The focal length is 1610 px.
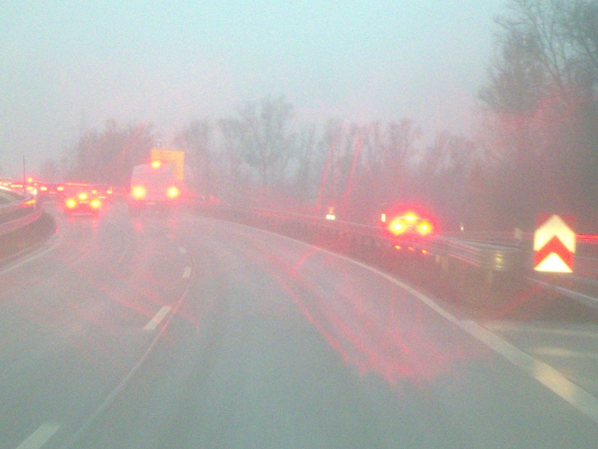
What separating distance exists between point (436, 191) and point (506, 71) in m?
1.80

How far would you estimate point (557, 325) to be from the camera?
2097 centimetres

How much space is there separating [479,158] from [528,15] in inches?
76.7

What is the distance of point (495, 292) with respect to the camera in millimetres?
21055

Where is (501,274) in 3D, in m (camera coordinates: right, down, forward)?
(2.65, 0.65, 21.10)

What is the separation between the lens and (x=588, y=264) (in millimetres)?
20959

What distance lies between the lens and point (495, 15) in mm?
20996

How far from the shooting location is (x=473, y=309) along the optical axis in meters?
21.0

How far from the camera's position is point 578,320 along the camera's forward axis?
68.7ft

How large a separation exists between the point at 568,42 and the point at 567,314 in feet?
11.5

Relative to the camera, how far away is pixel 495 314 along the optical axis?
21.1 meters

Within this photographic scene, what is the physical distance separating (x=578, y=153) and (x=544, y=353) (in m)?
2.62

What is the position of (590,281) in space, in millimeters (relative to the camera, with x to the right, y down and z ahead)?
(3801, 740, 20940)

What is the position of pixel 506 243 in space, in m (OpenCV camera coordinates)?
(2.71, 0.24, 21.08)

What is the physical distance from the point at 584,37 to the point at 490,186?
227cm

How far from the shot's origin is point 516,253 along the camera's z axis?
828 inches

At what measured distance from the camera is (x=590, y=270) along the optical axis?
20954 mm

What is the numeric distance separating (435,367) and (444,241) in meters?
1.65
